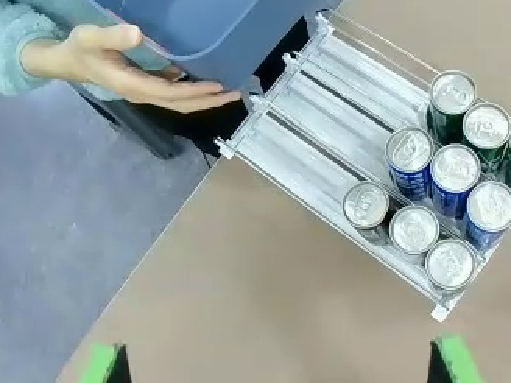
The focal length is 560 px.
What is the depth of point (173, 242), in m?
0.777
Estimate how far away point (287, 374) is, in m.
0.689
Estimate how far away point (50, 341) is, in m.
1.777
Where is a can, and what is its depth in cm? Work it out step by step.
Pixel: (454, 164)
Edge pixels: (430, 171), (473, 188)
Size in the image = sqrt((473 - 430)**2 + (188 - 171)**2) = 46 px
Actual size ~ 4.8 cm
Distance from the camera = focal length * actual size / size in the image = 560 * 4.8 / 46 = 58.4 cm
